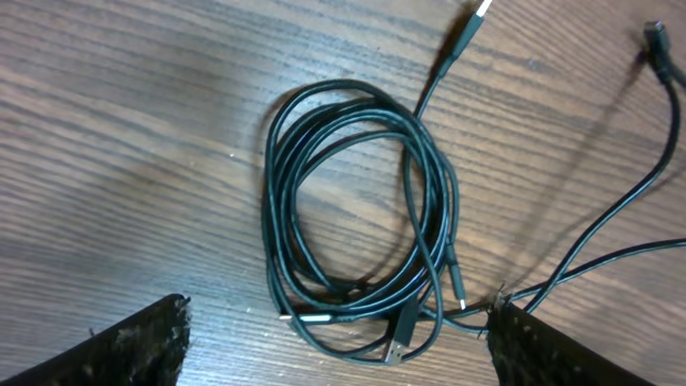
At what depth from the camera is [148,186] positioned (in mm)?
170

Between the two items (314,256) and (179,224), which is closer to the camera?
(179,224)

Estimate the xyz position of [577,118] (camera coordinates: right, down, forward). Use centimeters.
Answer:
(16.4, -5.3, 24.3)

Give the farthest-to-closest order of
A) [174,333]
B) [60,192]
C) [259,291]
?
[259,291]
[60,192]
[174,333]

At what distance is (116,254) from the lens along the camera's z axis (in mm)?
172

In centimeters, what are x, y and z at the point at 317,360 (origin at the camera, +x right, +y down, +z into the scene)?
(-1.6, 10.5, 21.7)

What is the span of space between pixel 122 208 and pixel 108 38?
0.078 m

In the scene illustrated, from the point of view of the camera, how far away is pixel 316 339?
0.213 metres

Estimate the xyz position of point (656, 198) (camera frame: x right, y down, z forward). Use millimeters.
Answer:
(257, 4, 284)

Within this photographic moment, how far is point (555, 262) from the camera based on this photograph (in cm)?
26.2

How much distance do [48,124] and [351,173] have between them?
145mm

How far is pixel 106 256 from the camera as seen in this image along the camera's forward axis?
171mm

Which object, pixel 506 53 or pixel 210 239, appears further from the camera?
pixel 506 53

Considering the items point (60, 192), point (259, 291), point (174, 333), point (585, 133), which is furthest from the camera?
point (585, 133)

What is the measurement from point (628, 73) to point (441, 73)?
6.21 inches

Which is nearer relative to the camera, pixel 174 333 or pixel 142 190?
pixel 174 333

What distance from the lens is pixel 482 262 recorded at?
0.791 ft

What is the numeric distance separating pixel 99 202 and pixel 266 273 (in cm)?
9.0

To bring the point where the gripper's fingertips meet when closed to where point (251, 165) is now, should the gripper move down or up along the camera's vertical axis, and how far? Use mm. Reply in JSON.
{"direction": "up", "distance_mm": 48}

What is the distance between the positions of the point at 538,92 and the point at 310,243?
0.179 m

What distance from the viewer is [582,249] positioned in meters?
0.269

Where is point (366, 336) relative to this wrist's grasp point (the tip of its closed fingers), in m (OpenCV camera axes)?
(0.015, 0.058, 0.129)

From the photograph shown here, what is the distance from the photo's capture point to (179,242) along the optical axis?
0.590ft

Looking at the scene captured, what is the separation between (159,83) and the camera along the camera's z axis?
0.538 feet

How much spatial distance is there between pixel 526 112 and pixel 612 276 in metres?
0.168

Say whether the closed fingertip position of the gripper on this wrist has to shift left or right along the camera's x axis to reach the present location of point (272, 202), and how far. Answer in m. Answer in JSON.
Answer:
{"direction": "left", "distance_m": 0.036}

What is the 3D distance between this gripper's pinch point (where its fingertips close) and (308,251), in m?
0.102
